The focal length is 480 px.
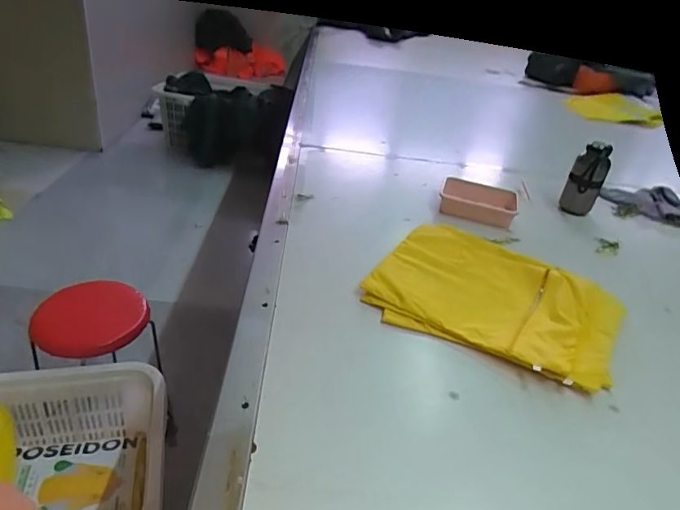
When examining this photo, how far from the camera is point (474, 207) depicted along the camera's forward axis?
108.7cm

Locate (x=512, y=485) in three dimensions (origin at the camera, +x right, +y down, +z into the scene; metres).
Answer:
(0.192, 0.256, 0.539)

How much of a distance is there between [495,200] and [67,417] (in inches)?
43.94

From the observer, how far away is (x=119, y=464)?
109.6 cm

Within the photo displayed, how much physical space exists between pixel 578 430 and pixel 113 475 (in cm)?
96.0

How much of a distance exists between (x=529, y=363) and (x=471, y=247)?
324 mm

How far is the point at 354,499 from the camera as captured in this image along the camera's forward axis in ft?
1.66

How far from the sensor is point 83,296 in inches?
48.11

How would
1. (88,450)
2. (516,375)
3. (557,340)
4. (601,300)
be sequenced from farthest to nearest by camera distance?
(88,450) > (601,300) > (557,340) > (516,375)

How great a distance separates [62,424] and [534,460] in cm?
105.8

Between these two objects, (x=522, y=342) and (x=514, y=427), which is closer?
(x=514, y=427)

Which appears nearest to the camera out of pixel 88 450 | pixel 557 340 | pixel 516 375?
pixel 516 375

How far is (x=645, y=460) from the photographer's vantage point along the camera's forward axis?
0.59 meters

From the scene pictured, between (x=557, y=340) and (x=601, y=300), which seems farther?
(x=601, y=300)

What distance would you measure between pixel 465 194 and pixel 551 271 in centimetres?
31.5

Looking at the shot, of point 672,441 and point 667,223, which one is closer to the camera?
point 672,441

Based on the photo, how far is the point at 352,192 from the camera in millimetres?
1154

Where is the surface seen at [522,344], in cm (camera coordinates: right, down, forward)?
(26.7, 13.1, 70.9)

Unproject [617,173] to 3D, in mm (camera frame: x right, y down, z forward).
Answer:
(1325, -387, 2314)

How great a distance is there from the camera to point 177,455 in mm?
1369

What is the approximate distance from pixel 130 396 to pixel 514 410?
0.89 m

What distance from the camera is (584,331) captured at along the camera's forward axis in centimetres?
75.6

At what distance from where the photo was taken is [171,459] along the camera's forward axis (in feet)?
4.48
